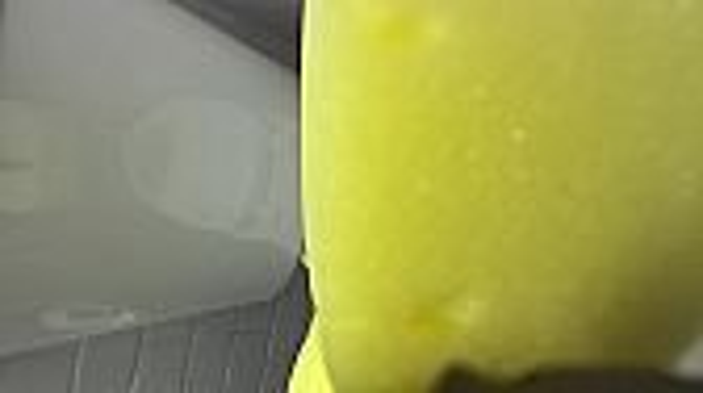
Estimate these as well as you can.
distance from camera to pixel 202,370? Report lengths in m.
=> Estimated at 0.62 m.
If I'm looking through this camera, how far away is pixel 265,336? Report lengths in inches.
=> 27 in, roughly.
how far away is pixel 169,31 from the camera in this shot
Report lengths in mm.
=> Somewhere near 404 mm.
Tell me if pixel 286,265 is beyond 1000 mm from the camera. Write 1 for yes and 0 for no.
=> 0
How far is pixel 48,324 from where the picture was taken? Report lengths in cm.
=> Pixel 48,324 sits about 35 cm away.
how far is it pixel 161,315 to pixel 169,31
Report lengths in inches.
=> I'd say 13 in.
